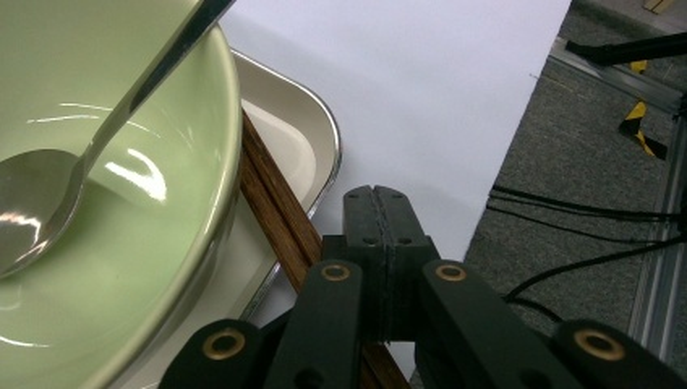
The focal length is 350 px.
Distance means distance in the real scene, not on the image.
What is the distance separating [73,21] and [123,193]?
0.167 ft

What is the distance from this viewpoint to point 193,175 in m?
0.114

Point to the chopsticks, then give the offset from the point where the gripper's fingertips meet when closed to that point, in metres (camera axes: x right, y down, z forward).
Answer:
[279, 222], offset (-0.026, -0.001, -0.015)

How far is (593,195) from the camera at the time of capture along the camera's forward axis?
0.854m

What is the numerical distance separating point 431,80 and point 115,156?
0.128 meters

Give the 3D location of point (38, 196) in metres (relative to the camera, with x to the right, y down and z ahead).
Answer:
(-0.087, 0.000, 0.100)

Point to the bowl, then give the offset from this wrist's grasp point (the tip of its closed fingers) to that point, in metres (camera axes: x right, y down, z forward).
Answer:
[122, 243], offset (-0.078, 0.007, -0.002)

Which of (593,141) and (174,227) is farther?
(593,141)

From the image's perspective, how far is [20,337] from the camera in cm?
9.9

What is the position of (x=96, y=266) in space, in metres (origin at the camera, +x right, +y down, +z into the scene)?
(-0.075, 0.022, 0.107)

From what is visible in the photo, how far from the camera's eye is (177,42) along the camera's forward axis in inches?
2.99

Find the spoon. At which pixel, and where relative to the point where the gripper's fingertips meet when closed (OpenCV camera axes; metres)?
[49,211], offset (-0.092, -0.004, -0.013)

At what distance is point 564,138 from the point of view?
90.6cm

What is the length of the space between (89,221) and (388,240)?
9.5 centimetres

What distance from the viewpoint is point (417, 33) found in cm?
16.6

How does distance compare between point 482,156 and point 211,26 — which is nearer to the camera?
point 211,26

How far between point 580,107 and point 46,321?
1151 millimetres

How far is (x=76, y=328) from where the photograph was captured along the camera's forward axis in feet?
0.331

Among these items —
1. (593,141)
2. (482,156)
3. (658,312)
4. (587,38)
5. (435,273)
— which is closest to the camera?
(435,273)

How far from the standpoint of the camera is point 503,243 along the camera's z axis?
793 millimetres
